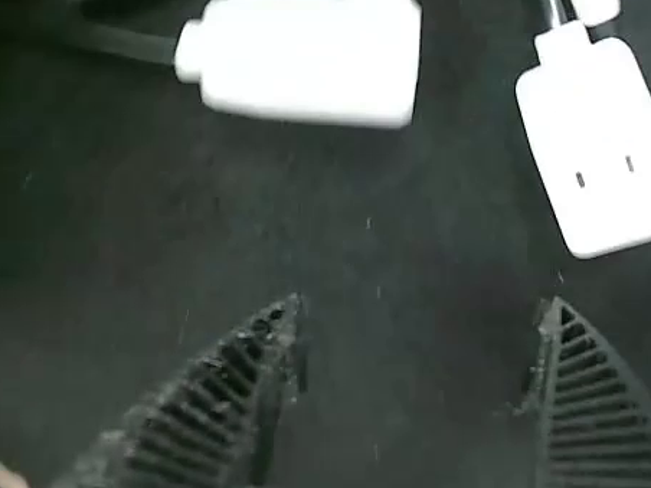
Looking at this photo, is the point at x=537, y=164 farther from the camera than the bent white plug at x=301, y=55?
yes
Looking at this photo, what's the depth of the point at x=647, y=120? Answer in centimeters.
15.5 centimeters
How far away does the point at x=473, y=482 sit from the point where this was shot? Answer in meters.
0.215 meters
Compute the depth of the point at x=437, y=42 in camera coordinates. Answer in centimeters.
17.1 centimeters
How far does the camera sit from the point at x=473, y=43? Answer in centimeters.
17.1 centimeters
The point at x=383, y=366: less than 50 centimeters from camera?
yes
